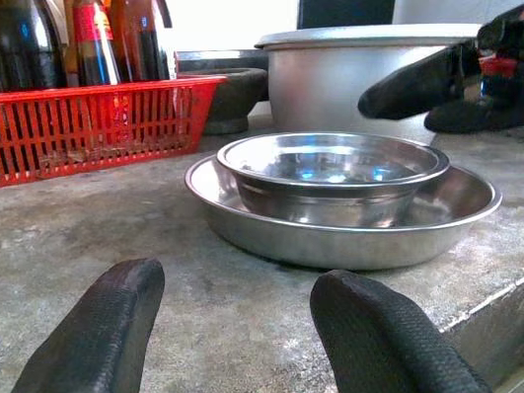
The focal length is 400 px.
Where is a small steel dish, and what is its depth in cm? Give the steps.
Position in the image: (373, 192)
Edges: (237, 180), (429, 180)
Size in the image = 429 − 237 = 192 px
Physical size ≈ 11.1 cm
Distance from the camera = focal length × physical size ÷ size in the image = 400 × 11.1 ÷ 192 = 23.1 cm
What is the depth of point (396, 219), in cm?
25.1
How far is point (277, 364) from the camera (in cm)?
15.4
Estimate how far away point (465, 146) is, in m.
0.49
